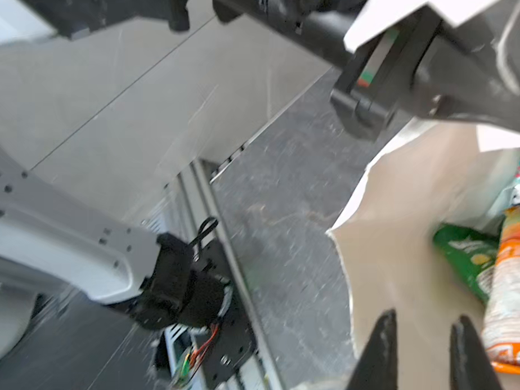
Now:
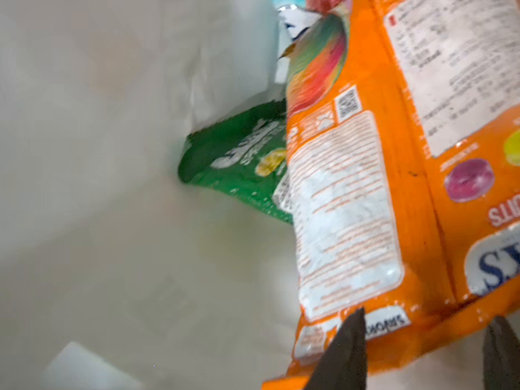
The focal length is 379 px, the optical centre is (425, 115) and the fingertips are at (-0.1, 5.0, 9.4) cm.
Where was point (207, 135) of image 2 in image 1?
[448, 227]
